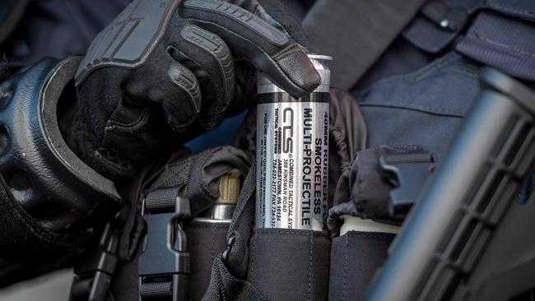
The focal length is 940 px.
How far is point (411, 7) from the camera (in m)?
0.66
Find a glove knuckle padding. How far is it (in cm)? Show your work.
Position in the image: (214, 52)
Edges: (192, 25), (233, 91)
Span in pixels = √((233 - 192)² + (91 - 25)²) = 78 px
True span ≈ 4.7 cm
Depth = focal length · true span / span in pixels = 940 · 4.7 / 78 = 56.6 cm
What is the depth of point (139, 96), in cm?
56.9
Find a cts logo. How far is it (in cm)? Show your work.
Position in the image: (287, 130)
Edges: (286, 153), (288, 108)
Span in pixels = √((288 - 286)² + (153 - 108)²) = 45 px
True span ≈ 2.8 cm
Depth = focal length · true span / span in pixels = 940 · 2.8 / 45 = 58.5 cm
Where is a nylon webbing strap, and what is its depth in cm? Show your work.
Position in the image: (155, 289)
Edges: (139, 290), (171, 289)
Span in pixels = √((171 - 139)² + (290 - 289)²) = 32 px
True span ≈ 2.0 cm
Depth = focal length · true span / span in pixels = 940 · 2.0 / 32 = 58.8 cm
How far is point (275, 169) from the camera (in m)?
0.57
